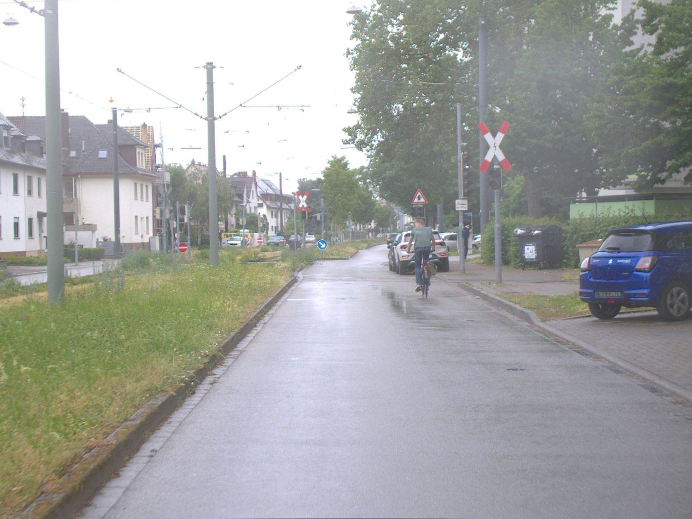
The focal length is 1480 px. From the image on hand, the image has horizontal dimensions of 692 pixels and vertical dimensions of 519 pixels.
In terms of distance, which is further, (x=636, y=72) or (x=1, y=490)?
(x=636, y=72)

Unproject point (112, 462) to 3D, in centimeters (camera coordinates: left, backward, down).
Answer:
(142, -900, 123)

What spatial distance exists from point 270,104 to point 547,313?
87.1 ft

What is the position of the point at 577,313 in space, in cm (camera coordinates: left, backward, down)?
(-388, -2487, 90)

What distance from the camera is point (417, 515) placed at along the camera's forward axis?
8.09 meters

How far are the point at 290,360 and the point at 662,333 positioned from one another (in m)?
5.71

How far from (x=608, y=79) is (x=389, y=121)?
25551mm

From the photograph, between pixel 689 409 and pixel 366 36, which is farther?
pixel 366 36

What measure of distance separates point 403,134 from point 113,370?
2569 inches

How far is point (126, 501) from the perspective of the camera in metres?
8.38

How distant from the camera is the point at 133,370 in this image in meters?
13.1

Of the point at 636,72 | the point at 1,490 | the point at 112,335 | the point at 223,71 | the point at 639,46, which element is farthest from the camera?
the point at 639,46

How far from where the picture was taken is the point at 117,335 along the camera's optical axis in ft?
51.4

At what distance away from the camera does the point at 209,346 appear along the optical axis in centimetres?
1659

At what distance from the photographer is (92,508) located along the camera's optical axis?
318 inches

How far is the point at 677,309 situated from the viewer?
22068 millimetres

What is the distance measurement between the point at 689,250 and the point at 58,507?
53.1 ft

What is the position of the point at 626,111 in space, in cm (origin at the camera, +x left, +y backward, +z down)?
(-871, -4608, -457)

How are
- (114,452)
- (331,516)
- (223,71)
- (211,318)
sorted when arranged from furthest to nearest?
(223,71)
(211,318)
(114,452)
(331,516)

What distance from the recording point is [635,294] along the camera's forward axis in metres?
22.3

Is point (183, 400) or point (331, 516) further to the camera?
point (183, 400)

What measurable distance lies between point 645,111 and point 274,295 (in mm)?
19613

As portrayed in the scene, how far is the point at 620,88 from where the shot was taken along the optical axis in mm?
51033
